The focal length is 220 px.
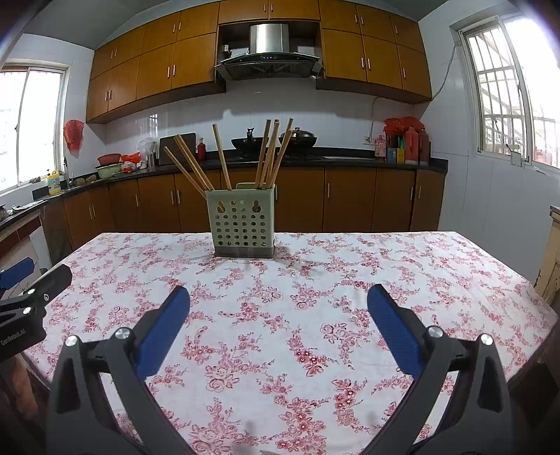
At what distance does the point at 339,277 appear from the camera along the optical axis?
36.5 cm

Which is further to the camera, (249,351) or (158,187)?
(158,187)

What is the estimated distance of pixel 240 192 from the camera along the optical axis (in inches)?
15.23

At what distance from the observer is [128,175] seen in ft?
4.859

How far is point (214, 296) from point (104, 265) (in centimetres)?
31.7

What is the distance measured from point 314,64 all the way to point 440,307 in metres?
1.854

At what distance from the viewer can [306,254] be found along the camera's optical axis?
1.482 feet

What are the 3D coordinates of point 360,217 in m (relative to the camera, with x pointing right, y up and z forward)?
(0.639, 0.083, 1.603)

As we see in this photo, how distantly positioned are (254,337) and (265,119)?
1.996 metres

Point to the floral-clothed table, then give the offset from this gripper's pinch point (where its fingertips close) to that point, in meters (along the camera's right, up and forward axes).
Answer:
(315, 298), offset (0.054, -0.070, 0.184)

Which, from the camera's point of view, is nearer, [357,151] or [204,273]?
[204,273]

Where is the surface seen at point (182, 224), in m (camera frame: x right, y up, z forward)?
(-0.775, 0.028, 1.612)

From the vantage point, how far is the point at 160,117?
1815 millimetres

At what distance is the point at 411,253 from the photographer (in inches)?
17.10

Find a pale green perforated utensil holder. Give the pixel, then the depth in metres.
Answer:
(243, 223), 0.416 metres

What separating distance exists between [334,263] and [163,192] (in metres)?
1.547

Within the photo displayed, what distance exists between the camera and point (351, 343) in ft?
0.734

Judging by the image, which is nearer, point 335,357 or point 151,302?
point 335,357

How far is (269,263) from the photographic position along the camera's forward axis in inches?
16.44
